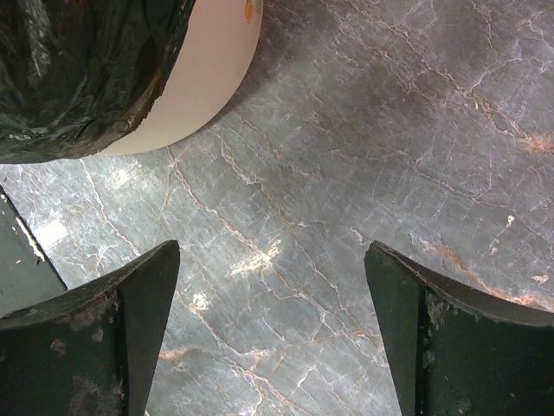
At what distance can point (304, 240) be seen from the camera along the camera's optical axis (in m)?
0.261

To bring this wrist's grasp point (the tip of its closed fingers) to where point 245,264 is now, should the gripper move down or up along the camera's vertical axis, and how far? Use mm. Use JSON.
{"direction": "down", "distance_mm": 26}

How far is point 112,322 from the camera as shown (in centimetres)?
8.9

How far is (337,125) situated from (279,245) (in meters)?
0.101

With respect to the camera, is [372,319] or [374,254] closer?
[374,254]

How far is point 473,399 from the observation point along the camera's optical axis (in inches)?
2.90

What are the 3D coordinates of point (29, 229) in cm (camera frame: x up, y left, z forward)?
(-1.7, 21.0, 28.7)

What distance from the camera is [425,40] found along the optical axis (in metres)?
0.242

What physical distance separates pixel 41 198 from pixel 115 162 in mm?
75

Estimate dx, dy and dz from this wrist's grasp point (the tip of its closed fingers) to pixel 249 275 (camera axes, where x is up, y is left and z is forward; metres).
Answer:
(-0.034, 0.018, 0.118)

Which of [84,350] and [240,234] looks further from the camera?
[240,234]

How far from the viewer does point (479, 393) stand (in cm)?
7.1

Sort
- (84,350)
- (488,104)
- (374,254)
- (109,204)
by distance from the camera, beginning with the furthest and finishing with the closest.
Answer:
1. (109,204)
2. (488,104)
3. (374,254)
4. (84,350)

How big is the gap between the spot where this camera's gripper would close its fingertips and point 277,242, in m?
0.114

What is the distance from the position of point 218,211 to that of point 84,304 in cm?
18.6

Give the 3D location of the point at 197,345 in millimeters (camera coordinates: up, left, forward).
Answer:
(-111, 64, 276)

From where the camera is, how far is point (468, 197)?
0.246 m

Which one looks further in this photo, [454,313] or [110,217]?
[110,217]

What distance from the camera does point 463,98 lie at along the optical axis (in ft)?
0.792

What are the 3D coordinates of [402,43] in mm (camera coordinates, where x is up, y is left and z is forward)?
(120, -92, 244)

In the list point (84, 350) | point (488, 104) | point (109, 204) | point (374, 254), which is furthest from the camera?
point (109, 204)

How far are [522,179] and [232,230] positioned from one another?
0.216m

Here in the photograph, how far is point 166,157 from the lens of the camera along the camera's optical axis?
26.9 cm

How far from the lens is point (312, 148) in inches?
10.06

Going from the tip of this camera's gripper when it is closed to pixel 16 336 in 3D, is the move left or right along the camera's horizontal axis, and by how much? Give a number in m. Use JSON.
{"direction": "left", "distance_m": 0.042}

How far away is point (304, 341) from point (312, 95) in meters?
0.190

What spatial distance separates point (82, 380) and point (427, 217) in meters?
0.236
